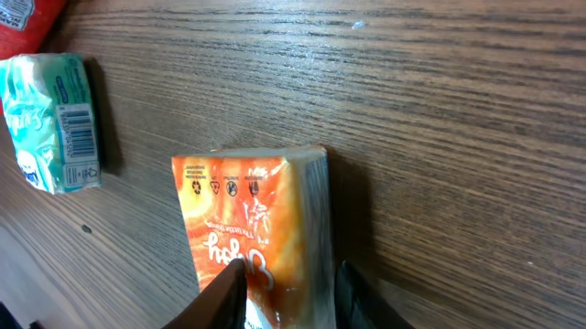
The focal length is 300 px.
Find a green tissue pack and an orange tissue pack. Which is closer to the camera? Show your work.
Green tissue pack: pixel (50, 119), depth ≈ 15.0 cm
Orange tissue pack: pixel (247, 210), depth ≈ 8.5 cm
Depths: 8.5 < 15.0
Closer to the camera: orange tissue pack
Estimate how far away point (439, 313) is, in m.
0.091
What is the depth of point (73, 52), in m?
0.170
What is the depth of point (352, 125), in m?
0.092
